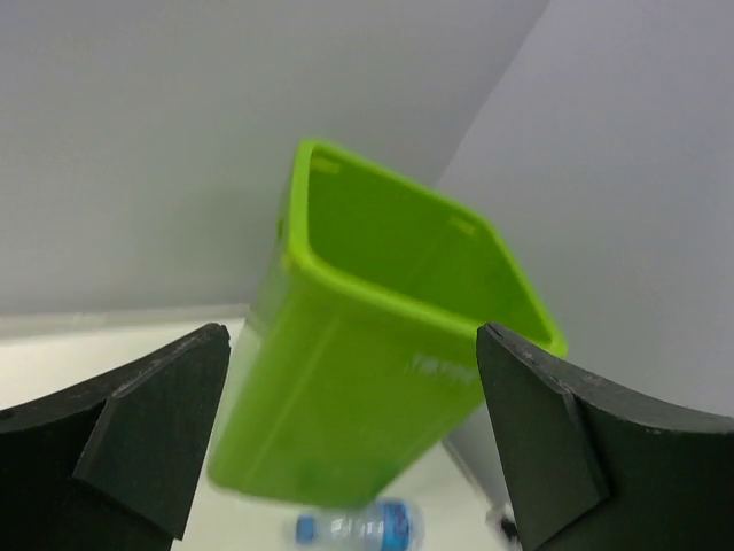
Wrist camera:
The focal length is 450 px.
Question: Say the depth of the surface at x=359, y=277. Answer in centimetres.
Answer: about 68.3 centimetres

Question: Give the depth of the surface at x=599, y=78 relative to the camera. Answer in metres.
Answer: about 0.652 metres

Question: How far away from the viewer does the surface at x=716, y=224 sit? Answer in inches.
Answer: about 21.5 inches

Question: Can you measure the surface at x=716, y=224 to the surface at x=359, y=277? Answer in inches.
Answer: about 18.4 inches

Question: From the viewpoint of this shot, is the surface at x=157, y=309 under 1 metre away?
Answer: yes

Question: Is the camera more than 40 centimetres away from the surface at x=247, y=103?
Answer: yes

